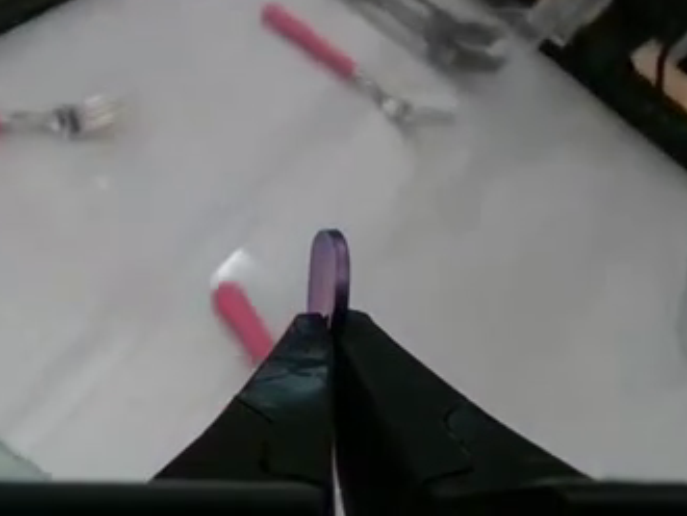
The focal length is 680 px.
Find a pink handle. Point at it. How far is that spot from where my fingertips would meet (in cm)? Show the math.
Where the fingertips would meet: pixel (319, 355), depth ≈ 11.0 cm
Pink handle: pixel (277, 15), depth ≈ 59.1 cm
Ahead = object depth - fingertip depth = 59.1 - 11.0 = 48.1 cm
Right of the fingertips ≈ 0.8 cm
Down from the fingertips ≈ -21.4 cm
Total distance = √(ahead² + right² + down²) = √(48.1² + 0.8² + (-21.4)²) = 52.7 cm
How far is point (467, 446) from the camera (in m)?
0.064
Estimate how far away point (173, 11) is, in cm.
55.9
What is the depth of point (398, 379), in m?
0.080
